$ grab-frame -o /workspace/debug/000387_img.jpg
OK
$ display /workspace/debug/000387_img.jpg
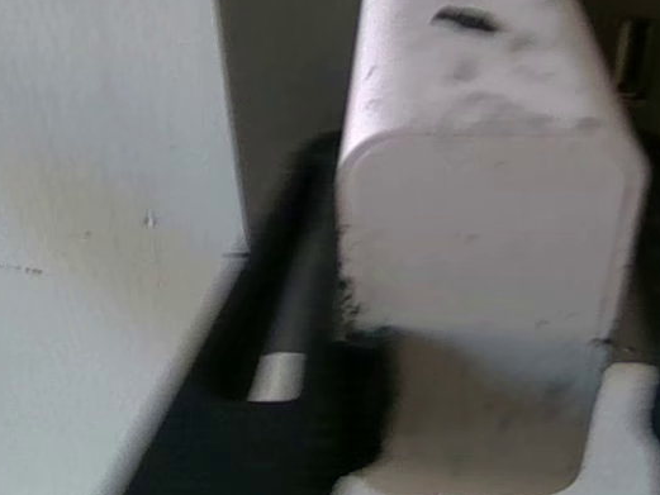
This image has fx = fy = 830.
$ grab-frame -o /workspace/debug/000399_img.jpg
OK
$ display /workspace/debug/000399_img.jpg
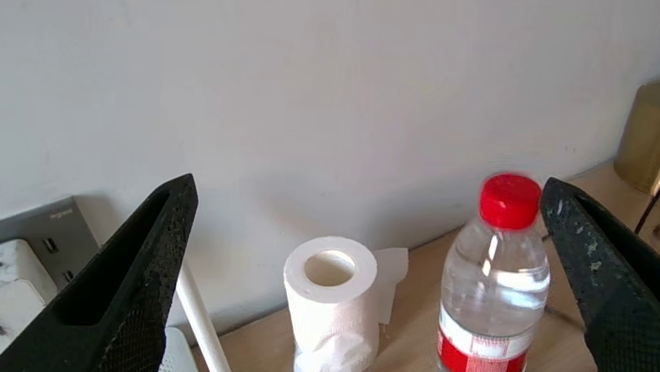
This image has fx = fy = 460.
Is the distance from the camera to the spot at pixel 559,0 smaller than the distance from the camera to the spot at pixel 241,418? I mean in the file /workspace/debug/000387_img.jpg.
no
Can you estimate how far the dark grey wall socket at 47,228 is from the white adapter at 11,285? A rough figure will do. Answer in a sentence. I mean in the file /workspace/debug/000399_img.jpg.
They're about 51 millimetres apart.
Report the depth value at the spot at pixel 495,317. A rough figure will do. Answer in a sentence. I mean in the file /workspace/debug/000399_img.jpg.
The depth is 282 millimetres.
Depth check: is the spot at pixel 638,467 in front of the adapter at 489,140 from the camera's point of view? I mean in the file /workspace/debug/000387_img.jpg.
no
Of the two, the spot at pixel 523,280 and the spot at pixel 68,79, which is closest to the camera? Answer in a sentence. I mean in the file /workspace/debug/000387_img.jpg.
I'd say the spot at pixel 523,280.
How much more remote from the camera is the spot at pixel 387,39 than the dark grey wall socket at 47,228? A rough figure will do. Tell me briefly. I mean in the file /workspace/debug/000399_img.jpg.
66 millimetres farther.
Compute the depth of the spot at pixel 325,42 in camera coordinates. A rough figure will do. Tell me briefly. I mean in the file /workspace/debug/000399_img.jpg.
About 373 millimetres from the camera.
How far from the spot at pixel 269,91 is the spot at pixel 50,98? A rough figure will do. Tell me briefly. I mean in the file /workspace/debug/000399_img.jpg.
Best guess: 151 millimetres.
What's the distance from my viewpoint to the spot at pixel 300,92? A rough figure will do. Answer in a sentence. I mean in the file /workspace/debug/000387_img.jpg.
That's 134 millimetres.
